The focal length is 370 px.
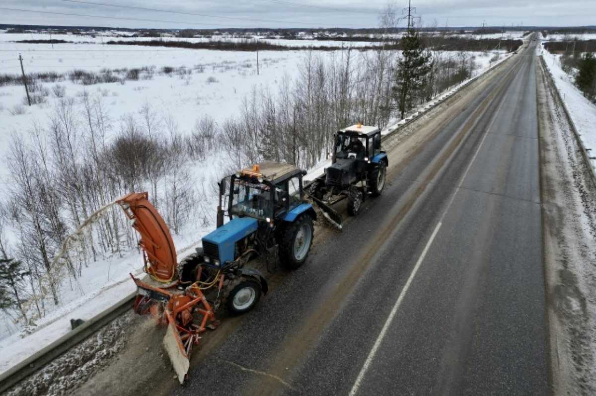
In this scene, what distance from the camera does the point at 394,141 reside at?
67.5ft

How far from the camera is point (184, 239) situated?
35.9ft

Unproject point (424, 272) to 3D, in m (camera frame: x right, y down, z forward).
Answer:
(2.95, 1.74, 8.59)

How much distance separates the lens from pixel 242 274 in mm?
6879

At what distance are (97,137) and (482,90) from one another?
37.0m

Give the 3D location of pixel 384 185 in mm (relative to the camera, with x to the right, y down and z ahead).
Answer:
(3297, -494, 14070)

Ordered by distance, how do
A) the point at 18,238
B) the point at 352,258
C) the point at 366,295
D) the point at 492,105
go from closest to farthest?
the point at 366,295, the point at 352,258, the point at 18,238, the point at 492,105

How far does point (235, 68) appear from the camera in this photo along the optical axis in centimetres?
5856

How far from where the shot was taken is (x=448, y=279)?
8305 mm

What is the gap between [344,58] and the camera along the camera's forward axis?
42.7 m

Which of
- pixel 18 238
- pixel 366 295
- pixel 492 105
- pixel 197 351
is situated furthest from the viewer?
pixel 492 105

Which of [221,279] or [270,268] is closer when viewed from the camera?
[221,279]

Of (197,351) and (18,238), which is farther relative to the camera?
(18,238)

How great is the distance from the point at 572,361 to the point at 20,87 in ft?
156

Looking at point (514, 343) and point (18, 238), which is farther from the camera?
point (18, 238)

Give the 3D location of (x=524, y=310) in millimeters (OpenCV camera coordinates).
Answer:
(4523, 2254, 7352)

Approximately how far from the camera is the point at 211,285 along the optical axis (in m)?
6.68

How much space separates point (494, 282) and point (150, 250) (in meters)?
7.31

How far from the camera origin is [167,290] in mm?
6730

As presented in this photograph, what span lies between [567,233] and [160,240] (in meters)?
10.9

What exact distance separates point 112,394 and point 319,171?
38.2 feet

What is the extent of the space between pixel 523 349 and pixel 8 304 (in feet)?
37.2

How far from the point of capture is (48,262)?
1189cm
